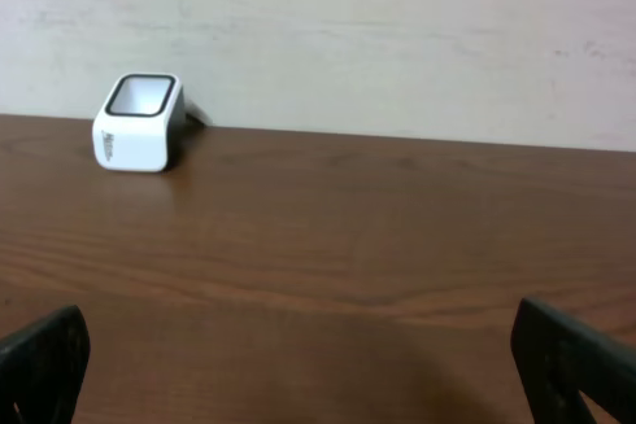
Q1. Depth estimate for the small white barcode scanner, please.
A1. 47.7 centimeters

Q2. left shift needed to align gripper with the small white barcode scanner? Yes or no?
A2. yes

